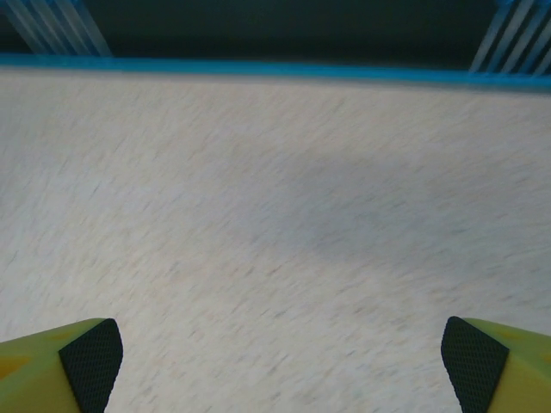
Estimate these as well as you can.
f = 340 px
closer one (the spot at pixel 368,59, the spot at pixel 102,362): the spot at pixel 102,362
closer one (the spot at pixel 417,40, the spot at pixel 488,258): the spot at pixel 488,258
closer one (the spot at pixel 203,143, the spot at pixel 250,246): the spot at pixel 250,246
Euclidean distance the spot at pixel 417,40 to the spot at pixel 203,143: 27.7 centimetres
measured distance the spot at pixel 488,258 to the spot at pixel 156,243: 30.7 centimetres
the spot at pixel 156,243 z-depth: 33.0 centimetres
